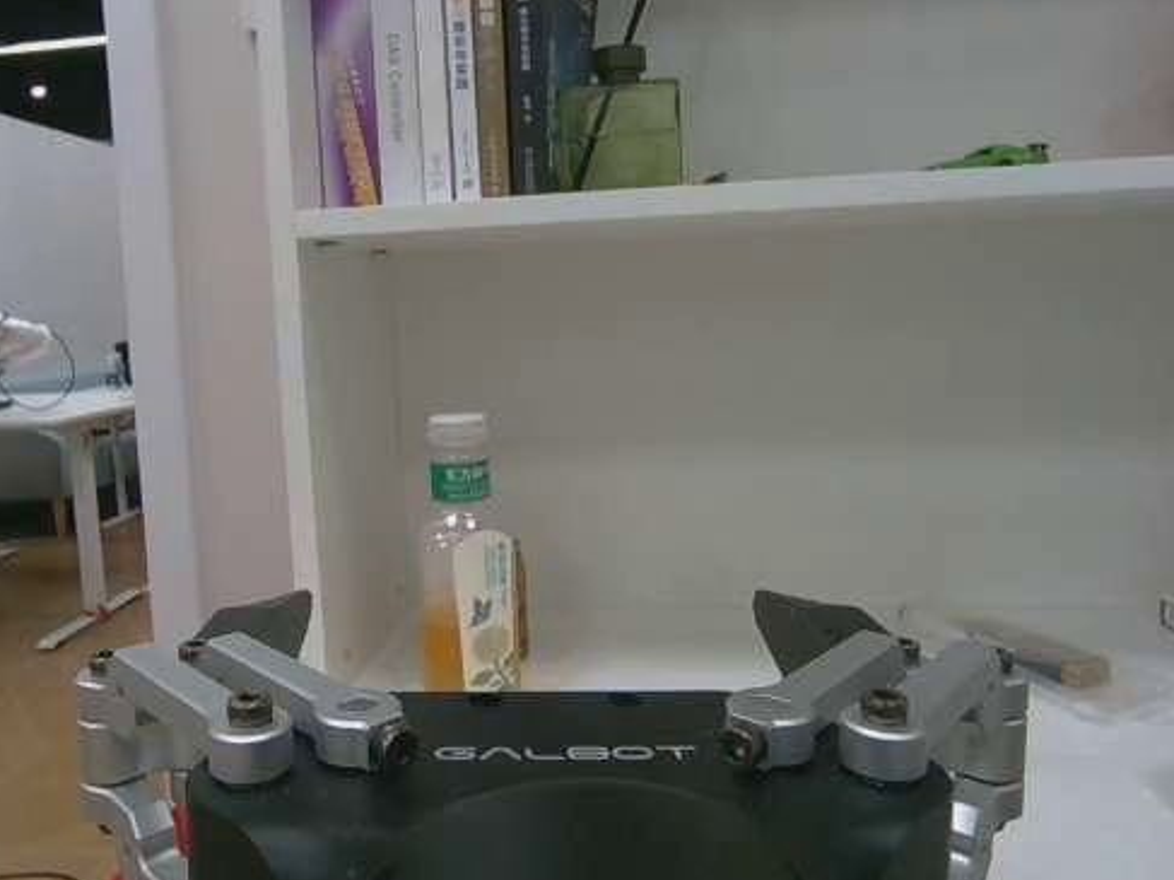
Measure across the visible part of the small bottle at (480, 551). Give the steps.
Physical size: about 6.2 cm
Edges: (423, 552), (514, 551)
Size in the image = sqrt((514 - 423)^2 + (552 - 551)^2) = 91 px
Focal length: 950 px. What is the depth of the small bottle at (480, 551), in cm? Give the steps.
Distance = focal length * physical size / size in the image = 950 * 6.2 / 91 = 64.7 cm
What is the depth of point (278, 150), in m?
0.62
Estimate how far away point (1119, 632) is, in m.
0.74
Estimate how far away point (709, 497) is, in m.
0.84
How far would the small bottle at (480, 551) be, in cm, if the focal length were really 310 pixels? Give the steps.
Distance = focal length * physical size / size in the image = 310 * 6.2 / 91 = 21.1 cm
